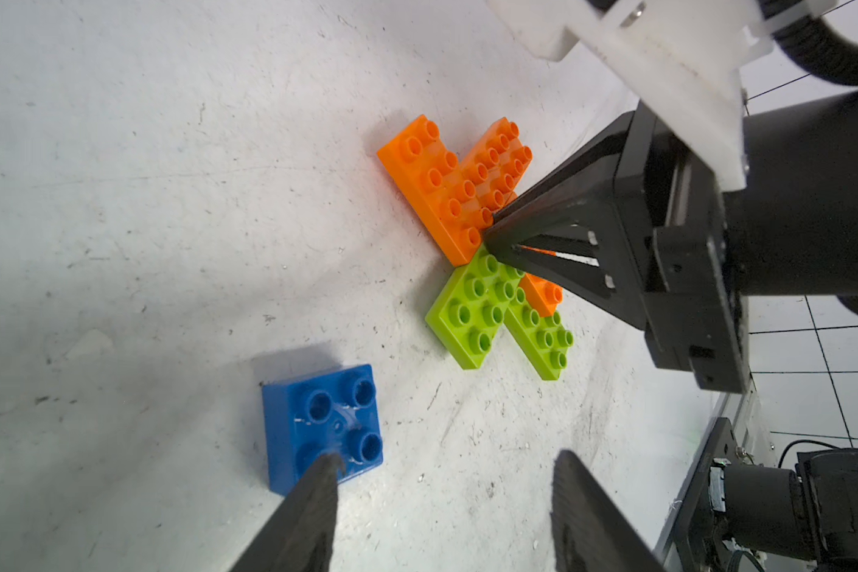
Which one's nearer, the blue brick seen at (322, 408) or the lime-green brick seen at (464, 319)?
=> blue brick
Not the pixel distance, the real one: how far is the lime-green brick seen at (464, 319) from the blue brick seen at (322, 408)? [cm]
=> 7.7
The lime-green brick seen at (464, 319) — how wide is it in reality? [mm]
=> 32
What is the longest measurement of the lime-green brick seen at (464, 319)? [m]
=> 0.048
